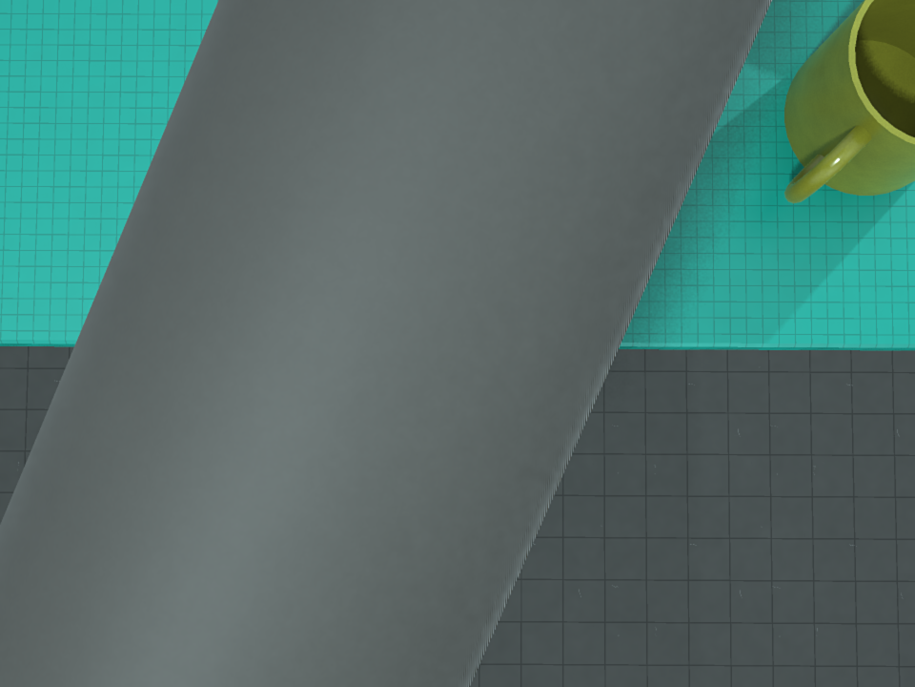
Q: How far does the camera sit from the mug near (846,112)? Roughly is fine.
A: Approximately 55 cm
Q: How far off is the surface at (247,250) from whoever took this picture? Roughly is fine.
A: Approximately 15 cm
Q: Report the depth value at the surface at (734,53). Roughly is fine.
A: Approximately 17 cm
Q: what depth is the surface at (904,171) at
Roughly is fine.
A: Approximately 57 cm
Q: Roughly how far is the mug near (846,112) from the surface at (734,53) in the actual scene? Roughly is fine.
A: Approximately 41 cm
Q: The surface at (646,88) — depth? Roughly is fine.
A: Approximately 16 cm
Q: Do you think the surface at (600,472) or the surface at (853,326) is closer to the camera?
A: The surface at (853,326)
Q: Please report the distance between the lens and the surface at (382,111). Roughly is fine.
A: Approximately 15 cm
